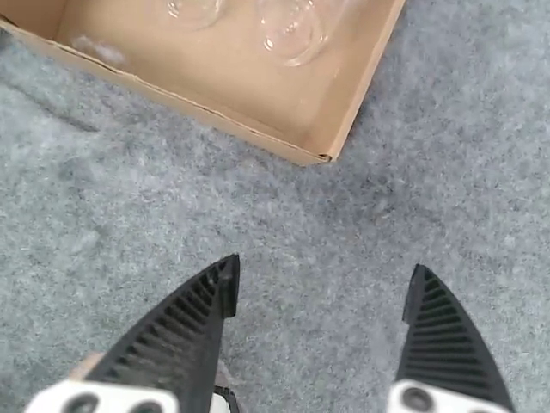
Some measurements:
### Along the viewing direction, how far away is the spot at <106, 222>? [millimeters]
206

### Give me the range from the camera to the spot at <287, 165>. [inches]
8.8

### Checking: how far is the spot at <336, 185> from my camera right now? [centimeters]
22.8

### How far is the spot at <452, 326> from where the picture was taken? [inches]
3.8

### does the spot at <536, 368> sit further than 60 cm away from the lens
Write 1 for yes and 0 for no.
0

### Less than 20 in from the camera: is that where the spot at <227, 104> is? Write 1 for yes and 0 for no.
1

